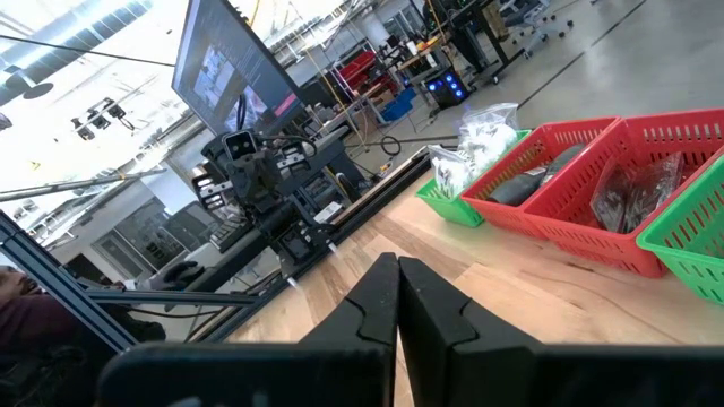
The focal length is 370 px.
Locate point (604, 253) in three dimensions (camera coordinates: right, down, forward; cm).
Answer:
(19.3, 3.9, 28.9)

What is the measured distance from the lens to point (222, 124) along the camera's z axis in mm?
1485

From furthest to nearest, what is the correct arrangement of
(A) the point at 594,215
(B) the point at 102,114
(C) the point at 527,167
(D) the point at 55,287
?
(B) the point at 102,114
(D) the point at 55,287
(C) the point at 527,167
(A) the point at 594,215

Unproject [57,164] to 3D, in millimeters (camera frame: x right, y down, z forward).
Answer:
(-2800, -373, 3329)

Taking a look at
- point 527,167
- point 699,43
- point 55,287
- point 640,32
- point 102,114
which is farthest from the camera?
point 102,114

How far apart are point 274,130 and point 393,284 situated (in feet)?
4.07

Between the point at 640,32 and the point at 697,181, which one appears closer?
the point at 697,181

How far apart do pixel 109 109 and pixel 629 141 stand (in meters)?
4.11

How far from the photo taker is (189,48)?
1314 millimetres

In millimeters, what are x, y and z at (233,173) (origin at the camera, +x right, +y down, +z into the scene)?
(-193, -48, 550)

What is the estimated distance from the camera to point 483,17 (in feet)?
11.37

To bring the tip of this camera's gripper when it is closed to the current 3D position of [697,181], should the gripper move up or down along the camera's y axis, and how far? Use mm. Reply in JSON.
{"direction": "up", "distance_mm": 35}

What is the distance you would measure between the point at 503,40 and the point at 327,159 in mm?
3252

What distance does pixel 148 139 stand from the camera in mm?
3543

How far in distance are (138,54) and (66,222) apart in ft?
5.62

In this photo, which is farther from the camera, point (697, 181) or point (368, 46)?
point (368, 46)

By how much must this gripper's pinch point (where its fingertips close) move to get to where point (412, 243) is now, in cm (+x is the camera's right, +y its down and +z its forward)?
(6.4, 3.9, 44.0)

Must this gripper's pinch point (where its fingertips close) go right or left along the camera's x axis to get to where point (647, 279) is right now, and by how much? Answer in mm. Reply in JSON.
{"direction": "right", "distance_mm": 202}

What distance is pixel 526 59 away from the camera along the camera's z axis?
3607 millimetres

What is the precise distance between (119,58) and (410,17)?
275.2 centimetres

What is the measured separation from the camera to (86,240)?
3515 millimetres

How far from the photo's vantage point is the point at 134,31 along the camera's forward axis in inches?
128.61

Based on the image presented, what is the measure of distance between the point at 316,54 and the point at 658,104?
2949 mm

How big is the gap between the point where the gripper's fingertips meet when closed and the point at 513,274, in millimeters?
295

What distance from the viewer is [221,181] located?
24.27 inches

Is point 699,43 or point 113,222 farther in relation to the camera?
point 113,222

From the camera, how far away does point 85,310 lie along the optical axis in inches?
24.57
